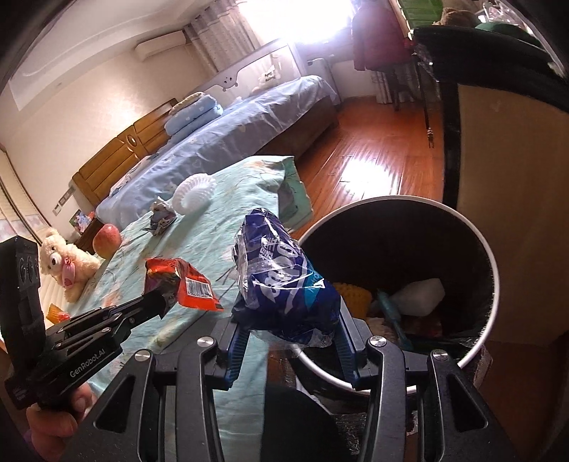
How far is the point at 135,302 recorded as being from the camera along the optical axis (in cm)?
14.3

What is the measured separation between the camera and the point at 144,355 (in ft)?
0.205

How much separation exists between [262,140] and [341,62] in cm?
179.6

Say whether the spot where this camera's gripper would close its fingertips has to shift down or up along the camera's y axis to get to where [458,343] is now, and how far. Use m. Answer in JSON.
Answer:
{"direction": "down", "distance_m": 0.037}

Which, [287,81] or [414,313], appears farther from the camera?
[287,81]

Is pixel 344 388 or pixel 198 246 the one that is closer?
pixel 344 388

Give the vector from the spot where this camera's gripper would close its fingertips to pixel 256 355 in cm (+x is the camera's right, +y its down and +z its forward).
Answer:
(-2.5, 4.5, 1.7)

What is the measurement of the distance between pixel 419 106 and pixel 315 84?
1.057 meters

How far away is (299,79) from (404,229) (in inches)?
64.68

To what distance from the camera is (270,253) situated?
0.361ft

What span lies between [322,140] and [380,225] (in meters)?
1.560

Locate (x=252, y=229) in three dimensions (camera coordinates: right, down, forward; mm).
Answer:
(-21, -9, 128)

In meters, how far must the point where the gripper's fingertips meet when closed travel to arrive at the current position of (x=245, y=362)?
0.061

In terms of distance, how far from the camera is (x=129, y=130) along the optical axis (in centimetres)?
188.0

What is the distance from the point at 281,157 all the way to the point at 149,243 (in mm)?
329

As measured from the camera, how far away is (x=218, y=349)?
7.5 centimetres

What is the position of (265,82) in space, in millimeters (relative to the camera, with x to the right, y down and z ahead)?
(-220, -1544, 1664)

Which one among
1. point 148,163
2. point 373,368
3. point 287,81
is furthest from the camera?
point 148,163

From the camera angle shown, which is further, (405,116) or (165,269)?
(405,116)

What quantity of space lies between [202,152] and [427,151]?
3.888 ft

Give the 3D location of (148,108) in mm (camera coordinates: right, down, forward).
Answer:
(-1851, -1802, 2018)

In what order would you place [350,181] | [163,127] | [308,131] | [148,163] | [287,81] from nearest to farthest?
1. [350,181]
2. [308,131]
3. [287,81]
4. [148,163]
5. [163,127]

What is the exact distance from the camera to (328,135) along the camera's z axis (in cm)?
162.0

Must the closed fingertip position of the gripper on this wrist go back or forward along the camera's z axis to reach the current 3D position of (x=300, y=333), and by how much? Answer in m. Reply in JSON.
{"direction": "back", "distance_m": 0.041}

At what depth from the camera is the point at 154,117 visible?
210.0 cm

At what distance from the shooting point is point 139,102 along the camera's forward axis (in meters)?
1.890

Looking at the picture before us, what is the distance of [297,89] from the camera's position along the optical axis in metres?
1.213
